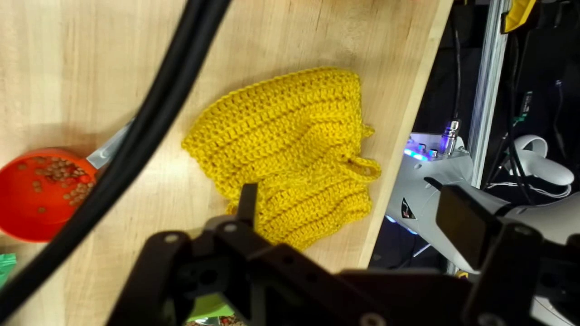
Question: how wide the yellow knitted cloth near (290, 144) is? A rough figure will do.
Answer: 15 centimeters

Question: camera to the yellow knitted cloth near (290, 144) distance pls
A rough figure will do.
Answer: Approximately 31 centimeters.

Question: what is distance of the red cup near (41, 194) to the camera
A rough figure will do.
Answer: I'd say 29 centimeters.

